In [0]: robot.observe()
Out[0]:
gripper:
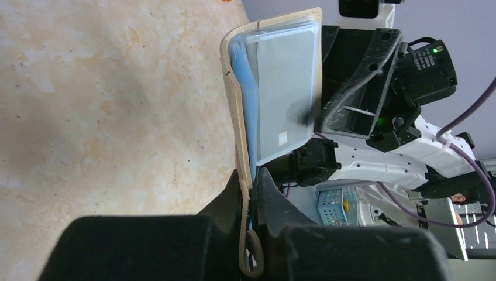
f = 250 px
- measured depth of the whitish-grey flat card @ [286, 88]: 17.7 cm
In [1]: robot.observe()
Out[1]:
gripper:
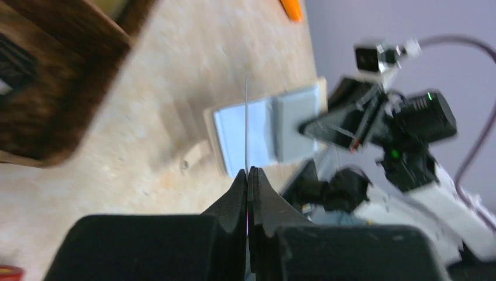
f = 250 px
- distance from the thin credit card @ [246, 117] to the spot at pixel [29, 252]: 23.1 cm
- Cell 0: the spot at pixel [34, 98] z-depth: 21.2 cm
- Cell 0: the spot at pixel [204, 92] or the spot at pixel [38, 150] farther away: the spot at pixel [204, 92]
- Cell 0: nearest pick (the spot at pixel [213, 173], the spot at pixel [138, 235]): the spot at pixel [138, 235]
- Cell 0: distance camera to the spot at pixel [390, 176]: 49.3 cm
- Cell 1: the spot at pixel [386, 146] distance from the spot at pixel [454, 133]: 8.9 cm
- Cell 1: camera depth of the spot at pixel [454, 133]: 35.0 cm
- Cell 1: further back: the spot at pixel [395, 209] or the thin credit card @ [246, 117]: the spot at pixel [395, 209]
